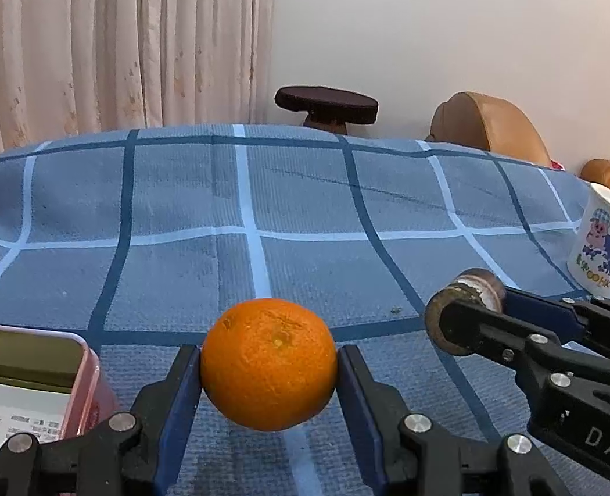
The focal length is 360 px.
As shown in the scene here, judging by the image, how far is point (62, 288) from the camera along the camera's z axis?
0.206m

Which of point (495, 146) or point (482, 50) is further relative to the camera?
point (482, 50)

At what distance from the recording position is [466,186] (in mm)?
368

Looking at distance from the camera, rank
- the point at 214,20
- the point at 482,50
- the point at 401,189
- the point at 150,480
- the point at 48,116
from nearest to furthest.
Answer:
the point at 150,480 < the point at 401,189 < the point at 48,116 < the point at 214,20 < the point at 482,50

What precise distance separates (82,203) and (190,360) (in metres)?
0.242

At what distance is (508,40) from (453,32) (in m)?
0.415

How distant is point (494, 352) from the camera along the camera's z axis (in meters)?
0.119

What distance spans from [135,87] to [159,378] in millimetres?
1291

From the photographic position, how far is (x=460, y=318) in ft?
0.457

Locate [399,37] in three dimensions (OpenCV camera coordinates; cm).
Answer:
(68.8, -144.3, 210.0)

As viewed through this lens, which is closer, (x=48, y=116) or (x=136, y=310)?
(x=136, y=310)

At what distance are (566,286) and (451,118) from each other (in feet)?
5.140

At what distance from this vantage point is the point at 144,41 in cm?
111.5

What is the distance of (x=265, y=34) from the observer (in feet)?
6.901

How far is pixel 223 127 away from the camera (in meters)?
0.334

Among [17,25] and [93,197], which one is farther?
[17,25]

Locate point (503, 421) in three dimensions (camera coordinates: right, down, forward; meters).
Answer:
(0.117, 0.096, 0.164)

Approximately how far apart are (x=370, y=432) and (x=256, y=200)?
252mm

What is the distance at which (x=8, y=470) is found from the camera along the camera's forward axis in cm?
4.4

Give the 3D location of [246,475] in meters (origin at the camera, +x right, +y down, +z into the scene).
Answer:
(-0.023, 0.098, 0.130)

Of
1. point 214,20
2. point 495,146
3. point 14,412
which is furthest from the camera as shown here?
point 214,20

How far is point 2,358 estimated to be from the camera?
0.127 m

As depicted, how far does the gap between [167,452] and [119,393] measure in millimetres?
107
